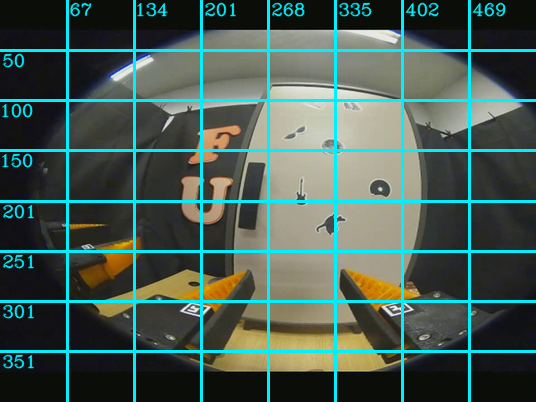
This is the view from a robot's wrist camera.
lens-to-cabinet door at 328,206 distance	30.7 cm
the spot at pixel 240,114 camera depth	93.8 cm
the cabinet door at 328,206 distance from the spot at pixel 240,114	91.4 cm
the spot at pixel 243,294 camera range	11.3 cm
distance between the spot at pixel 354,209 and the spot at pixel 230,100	143.5 cm
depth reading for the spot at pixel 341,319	27.1 cm
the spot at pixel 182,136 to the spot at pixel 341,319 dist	121.7 cm
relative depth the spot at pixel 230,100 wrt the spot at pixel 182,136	27.9 cm
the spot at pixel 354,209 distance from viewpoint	29.6 cm
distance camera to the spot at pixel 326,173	31.6 cm
